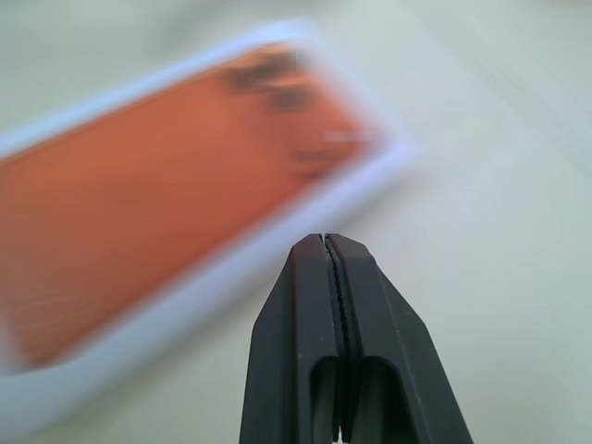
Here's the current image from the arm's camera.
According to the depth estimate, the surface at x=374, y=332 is 0.06 metres from the camera.
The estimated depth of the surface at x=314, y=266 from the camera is 0.08 metres.
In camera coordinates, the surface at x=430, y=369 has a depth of 0.06 metres.
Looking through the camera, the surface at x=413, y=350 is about 0.06 metres away.
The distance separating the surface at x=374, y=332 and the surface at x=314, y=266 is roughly 0.02 metres.
